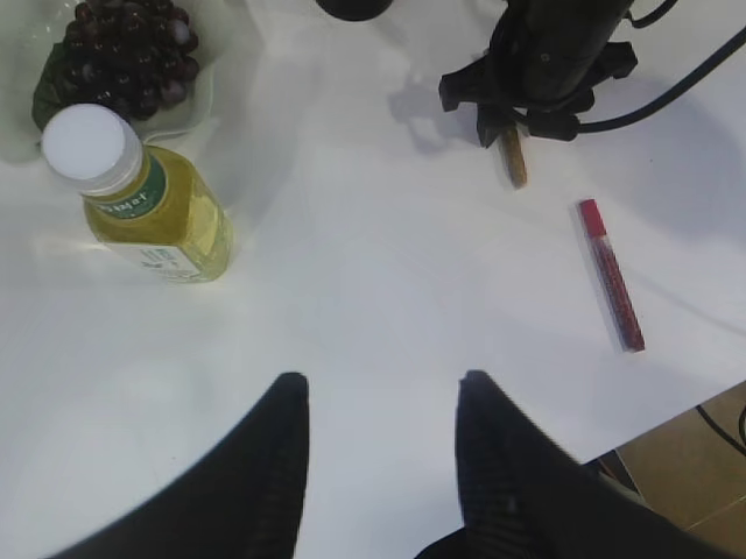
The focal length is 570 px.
Do you know how far the fingertips are from the bottle at pixel [146, 198]?
A: 0.23 m
B: 0.14 m
C: 0.08 m
A: 0.23 m
What's the forward offset of the red tube at pixel [612, 274] from the fingertips along the tool axis?
A: 0.34 m
B: 1.29 m
C: 2.53 m
D: 0.66 m
A: 0.34 m
How far must the arm move sideways so the gripper is aligned with the red tube at pixel [612, 274]?
A: right: 0.19 m
B: left: 0.19 m
A: right: 0.19 m
